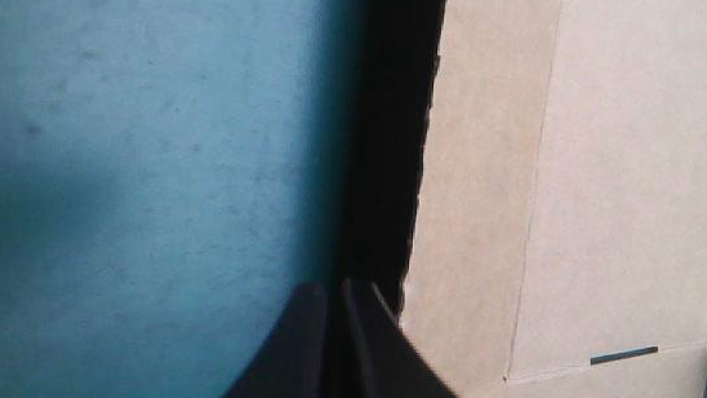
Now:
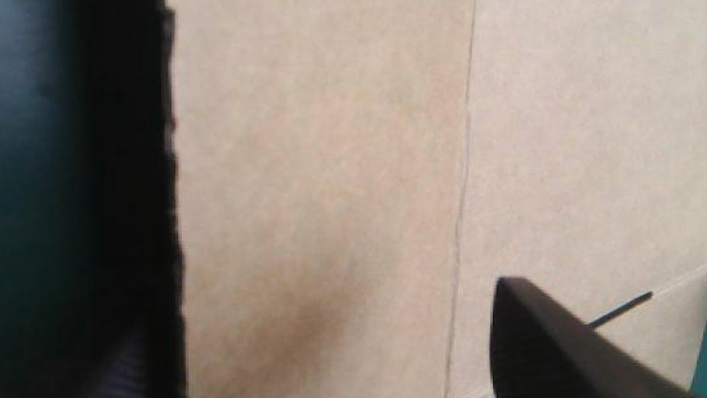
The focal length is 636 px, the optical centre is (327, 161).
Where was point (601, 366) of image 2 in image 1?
on the gripper
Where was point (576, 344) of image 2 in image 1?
on the gripper
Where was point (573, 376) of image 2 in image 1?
on the gripper
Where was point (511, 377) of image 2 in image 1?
on the gripper
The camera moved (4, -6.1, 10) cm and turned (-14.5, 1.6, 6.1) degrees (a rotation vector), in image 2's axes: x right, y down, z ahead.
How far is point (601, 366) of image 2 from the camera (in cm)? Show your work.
Same point in image 1: it moves with the camera, so can't triangulate
Estimated depth ~ 8.5 cm
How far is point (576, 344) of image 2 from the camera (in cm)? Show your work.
Same point in image 1: it moves with the camera, so can't triangulate
Estimated depth ~ 9.1 cm
